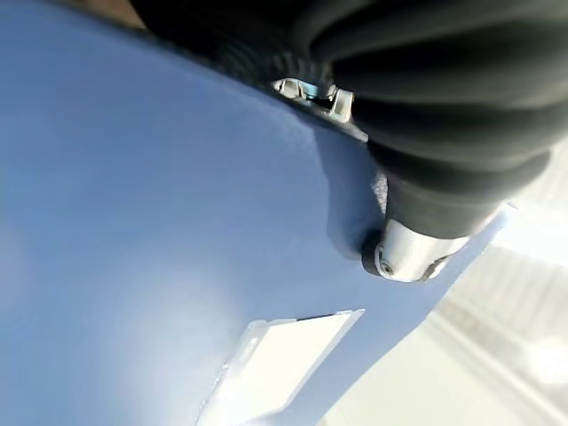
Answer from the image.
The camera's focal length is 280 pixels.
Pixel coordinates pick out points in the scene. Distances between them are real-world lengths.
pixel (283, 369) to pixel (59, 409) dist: 12 cm
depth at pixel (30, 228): 7 cm
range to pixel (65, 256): 7 cm
